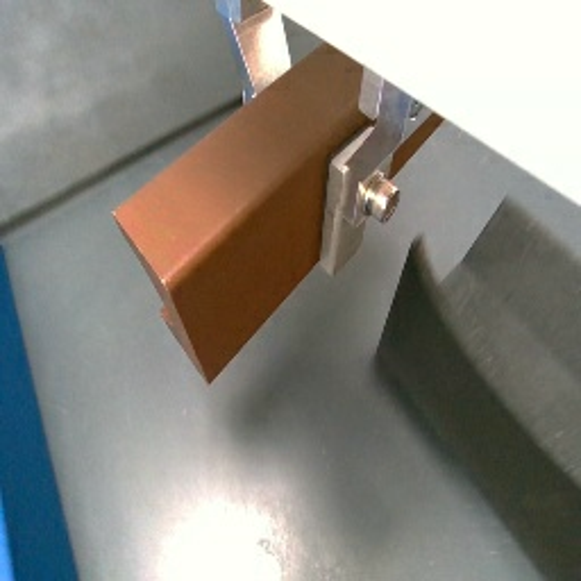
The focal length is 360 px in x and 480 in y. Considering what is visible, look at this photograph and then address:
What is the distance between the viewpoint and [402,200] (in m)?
0.27

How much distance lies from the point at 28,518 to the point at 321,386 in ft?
0.47

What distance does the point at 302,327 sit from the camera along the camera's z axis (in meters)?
0.22

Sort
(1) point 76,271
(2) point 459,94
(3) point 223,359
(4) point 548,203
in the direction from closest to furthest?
(2) point 459,94 < (3) point 223,359 < (1) point 76,271 < (4) point 548,203

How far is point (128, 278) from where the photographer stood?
9.47 inches

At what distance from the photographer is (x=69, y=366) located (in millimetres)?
213

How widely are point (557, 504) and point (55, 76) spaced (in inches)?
13.78

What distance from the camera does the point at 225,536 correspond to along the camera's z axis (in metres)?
0.17

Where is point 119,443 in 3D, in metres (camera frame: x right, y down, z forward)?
(-0.090, 0.062, 0.193)

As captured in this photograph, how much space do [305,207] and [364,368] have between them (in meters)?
0.11

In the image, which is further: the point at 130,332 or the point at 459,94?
the point at 130,332

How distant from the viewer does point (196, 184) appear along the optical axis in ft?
0.34

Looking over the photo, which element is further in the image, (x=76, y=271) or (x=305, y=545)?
(x=76, y=271)

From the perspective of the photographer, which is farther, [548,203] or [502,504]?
[548,203]

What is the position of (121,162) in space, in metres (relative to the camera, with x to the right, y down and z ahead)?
(-0.130, -0.079, 0.284)

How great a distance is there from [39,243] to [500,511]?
313mm

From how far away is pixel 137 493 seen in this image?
0.596 ft

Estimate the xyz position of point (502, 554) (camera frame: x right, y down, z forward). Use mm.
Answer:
(104, 94, 168)

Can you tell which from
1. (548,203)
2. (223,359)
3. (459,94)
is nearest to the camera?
(459,94)

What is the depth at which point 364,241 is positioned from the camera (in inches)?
9.88

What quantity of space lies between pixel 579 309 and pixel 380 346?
0.11 metres

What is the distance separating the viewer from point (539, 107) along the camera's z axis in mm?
58

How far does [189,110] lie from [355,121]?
216mm
